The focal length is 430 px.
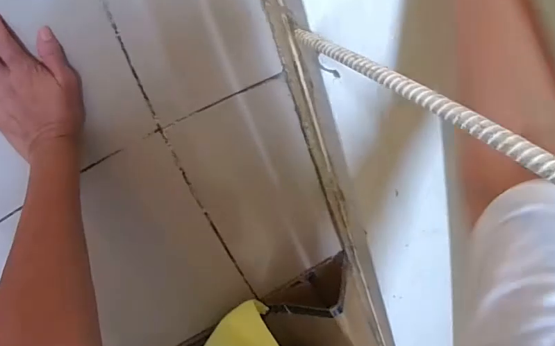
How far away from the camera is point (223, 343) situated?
512mm

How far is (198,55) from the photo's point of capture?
414mm

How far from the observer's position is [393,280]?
1.800 ft

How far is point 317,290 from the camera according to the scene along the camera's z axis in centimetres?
64.0

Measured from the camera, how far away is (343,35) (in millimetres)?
347
